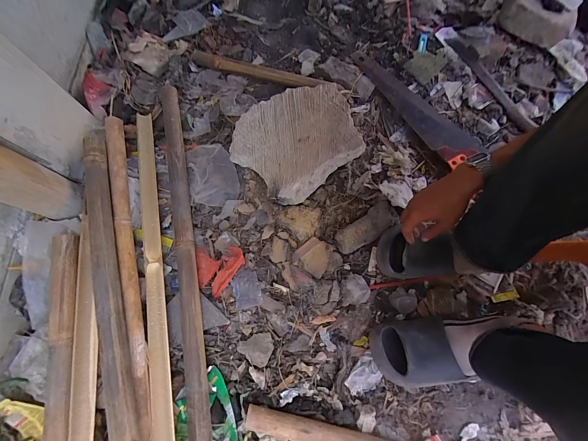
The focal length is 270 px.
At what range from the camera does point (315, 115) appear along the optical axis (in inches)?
26.00

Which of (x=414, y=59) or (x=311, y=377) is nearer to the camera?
(x=311, y=377)

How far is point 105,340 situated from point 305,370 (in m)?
0.384

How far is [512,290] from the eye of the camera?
0.593 meters

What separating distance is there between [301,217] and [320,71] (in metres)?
0.418

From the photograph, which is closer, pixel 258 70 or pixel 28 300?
pixel 28 300

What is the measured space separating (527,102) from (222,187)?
856mm

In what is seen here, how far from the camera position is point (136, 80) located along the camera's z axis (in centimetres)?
71.3

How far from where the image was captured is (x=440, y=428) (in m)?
0.543

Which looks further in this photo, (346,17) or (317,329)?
(346,17)

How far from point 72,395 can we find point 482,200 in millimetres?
795

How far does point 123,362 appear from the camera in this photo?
49.7 cm

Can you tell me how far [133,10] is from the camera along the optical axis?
2.471 ft

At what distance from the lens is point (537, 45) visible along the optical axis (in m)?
0.822

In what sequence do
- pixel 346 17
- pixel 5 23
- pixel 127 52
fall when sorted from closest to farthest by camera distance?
pixel 5 23 < pixel 127 52 < pixel 346 17

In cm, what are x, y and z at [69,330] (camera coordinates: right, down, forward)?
(-42.8, 20.9, 51.8)

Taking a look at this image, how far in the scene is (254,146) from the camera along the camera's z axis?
0.627 metres

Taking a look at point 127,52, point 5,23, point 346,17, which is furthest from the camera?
point 346,17

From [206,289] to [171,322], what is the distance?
100 millimetres

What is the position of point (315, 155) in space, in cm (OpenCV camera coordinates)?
(4.8, -14.8, 61.7)

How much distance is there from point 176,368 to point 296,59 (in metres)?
0.835

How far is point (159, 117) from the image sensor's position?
72.3 centimetres

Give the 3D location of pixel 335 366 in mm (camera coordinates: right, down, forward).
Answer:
(88, 311, 578)
